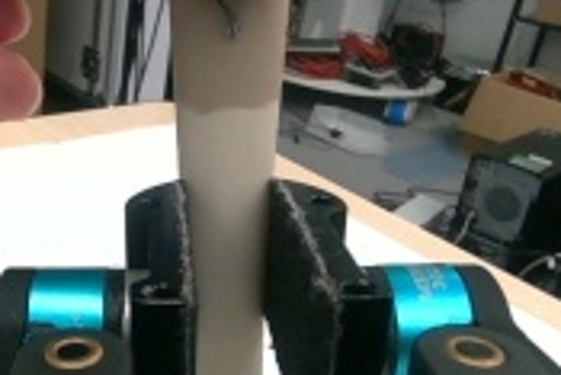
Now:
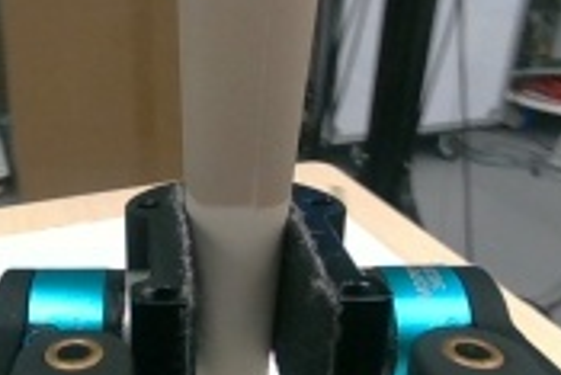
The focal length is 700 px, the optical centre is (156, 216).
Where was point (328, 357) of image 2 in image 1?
on the gripper
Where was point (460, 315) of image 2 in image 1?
on the gripper
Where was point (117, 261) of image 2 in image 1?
out of view
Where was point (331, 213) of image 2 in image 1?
on the gripper
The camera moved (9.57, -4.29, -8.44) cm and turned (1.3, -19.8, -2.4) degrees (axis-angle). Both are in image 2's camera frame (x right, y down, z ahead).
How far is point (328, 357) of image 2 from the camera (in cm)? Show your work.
In image 1: it moves with the camera, so can't triangulate
Depth by eye ≈ 7.9 cm
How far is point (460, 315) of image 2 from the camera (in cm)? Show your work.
In image 1: it moves with the camera, so can't triangulate
Depth by eye ≈ 8.0 cm
